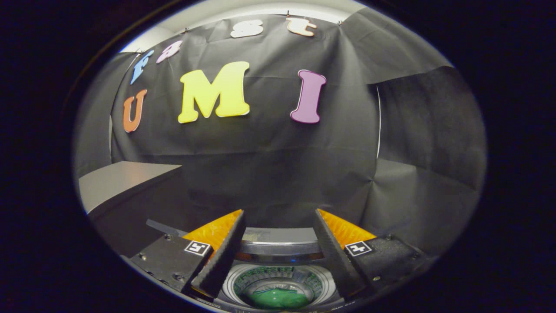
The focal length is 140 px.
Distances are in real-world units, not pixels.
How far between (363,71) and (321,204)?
0.81m

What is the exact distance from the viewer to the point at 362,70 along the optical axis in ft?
1.51

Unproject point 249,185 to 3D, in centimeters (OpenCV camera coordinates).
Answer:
(-15.3, 14.7, 63.0)

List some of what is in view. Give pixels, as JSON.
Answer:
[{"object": "grey tabletop", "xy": [119, 180]}, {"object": "round tub", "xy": [278, 282]}]

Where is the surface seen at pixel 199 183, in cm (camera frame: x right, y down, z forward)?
(-42.0, 14.7, 60.9)

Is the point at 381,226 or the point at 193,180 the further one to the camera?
the point at 193,180

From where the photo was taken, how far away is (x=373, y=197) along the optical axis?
21.48 inches

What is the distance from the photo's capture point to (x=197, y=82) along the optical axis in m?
0.47

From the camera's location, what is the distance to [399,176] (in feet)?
1.36

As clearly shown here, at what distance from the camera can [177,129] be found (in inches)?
20.76

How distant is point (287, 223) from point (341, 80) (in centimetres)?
89.5

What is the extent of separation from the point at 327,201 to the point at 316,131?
1.330 feet

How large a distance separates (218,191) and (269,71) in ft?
2.25

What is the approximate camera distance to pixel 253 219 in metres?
0.68

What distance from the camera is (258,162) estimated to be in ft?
1.98

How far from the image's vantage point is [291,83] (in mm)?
522

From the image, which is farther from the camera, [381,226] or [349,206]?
[349,206]
